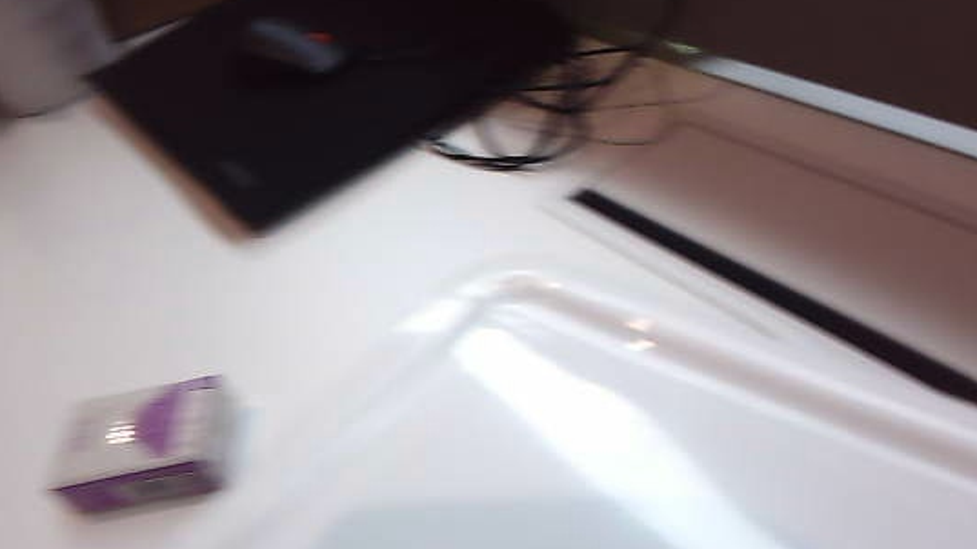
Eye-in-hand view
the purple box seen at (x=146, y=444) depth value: 36.5 cm
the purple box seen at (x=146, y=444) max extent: 7.7 cm
